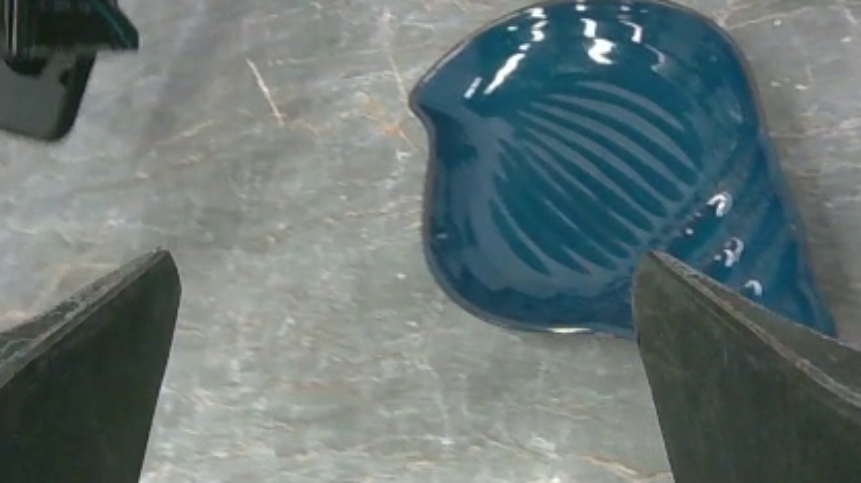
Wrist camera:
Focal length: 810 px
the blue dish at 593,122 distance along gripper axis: 6.8 inches
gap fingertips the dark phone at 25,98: 14.2 inches
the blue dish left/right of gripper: right
